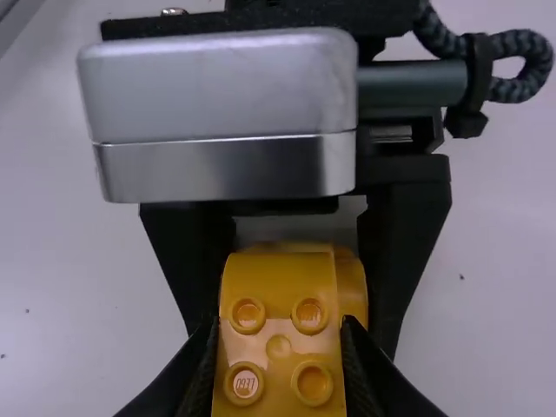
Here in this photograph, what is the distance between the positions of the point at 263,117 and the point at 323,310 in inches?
2.14

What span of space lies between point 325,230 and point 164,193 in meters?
0.123

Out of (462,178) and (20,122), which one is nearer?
(462,178)

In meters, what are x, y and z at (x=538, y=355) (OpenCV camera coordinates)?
(0.105, 0.058, 0.137)

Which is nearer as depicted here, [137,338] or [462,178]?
[137,338]

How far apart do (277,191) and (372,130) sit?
0.062m

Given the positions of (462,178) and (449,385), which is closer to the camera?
(449,385)

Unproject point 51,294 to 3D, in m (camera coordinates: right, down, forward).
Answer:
(-0.113, 0.041, 0.168)

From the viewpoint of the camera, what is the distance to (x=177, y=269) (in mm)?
116

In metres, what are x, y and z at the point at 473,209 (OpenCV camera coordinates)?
(0.101, -0.001, 0.176)

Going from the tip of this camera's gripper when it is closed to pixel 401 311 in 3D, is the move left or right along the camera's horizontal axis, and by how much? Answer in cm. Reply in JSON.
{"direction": "right", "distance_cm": 4.1}

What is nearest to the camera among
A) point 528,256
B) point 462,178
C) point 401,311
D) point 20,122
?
point 401,311

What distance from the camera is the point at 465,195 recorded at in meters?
0.181

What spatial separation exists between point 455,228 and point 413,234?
0.258ft

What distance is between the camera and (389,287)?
0.113 meters

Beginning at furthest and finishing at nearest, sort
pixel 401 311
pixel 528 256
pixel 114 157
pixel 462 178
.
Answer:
pixel 462 178
pixel 528 256
pixel 401 311
pixel 114 157

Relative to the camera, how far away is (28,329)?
0.521 ft

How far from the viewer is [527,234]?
166 millimetres

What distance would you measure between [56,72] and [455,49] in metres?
0.306

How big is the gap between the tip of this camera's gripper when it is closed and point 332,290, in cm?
2.0

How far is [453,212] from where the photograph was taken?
176mm

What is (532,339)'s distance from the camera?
141 mm

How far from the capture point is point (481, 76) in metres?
0.070

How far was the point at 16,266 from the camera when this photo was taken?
0.178 metres

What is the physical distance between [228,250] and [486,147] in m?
0.163

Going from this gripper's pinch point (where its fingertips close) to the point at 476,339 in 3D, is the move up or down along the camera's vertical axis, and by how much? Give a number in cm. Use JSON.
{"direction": "down", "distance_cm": 1.9}

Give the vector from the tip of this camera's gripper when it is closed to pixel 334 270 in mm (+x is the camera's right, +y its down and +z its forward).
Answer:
(15, -18, 1)
